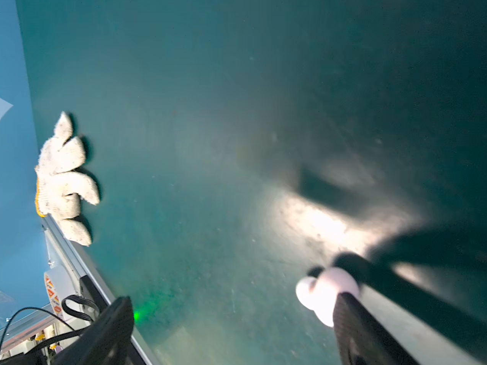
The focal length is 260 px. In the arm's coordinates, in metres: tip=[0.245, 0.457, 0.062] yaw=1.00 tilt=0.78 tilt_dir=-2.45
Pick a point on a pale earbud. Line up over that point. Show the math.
Pale earbud: pixel (323, 294)
Where the gripper would land: (286, 251)
Gap right in the image: about 0.023 m
Gap up in the image: about -0.003 m
Image right, in the arm's axes = (cos(yaw), sin(yaw)) = (cos(1.00), sin(1.00)) = (0.540, 0.841)
Image up, in the arm's axes = (-sin(yaw), cos(yaw)) = (-0.841, 0.540)
Move = gap right * image right + gap up * image up = 0.023 * (0.540, 0.841) + (-0.003) * (-0.841, 0.540) = (0.015, 0.018) m
Target = tip + move = (0.245, 0.457) + (0.015, 0.018) = (0.260, 0.475) m
Length of the move = sqrt(0.015^2 + 0.018^2) = 0.023 m
Lined up already (within 0.02 m)? 0.023 >= 0.02, so no
